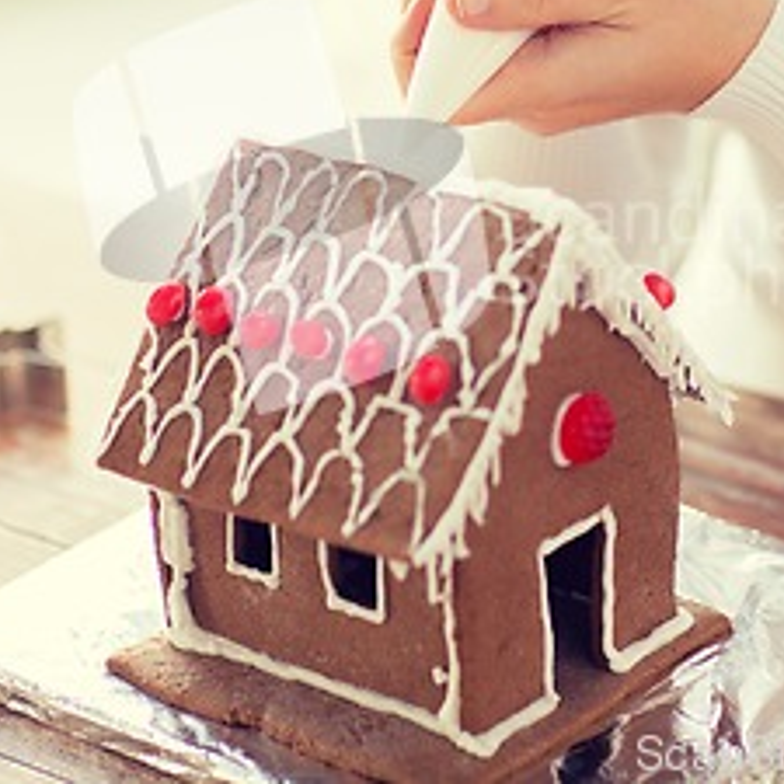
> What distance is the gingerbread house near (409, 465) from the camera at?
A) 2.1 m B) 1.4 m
B) 1.4 m
